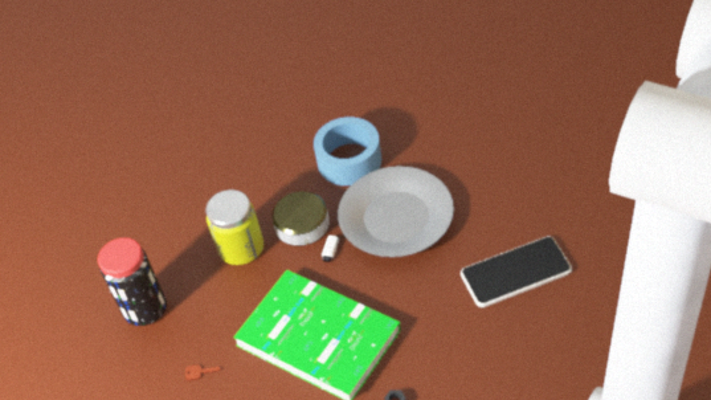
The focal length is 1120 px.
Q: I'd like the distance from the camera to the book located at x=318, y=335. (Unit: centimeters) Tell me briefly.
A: About 158 cm.
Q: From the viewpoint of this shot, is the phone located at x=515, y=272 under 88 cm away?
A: no
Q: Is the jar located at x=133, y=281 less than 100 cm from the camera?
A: no
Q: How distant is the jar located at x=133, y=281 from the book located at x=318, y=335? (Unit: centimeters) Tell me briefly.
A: Somewhere around 27 cm.
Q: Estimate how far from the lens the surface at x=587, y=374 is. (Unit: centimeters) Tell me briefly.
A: Roughly 151 cm from the viewpoint.
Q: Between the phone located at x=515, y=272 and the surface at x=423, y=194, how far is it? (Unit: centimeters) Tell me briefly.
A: Just about 21 cm.
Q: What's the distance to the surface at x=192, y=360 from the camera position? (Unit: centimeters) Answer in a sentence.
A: That's 160 cm.
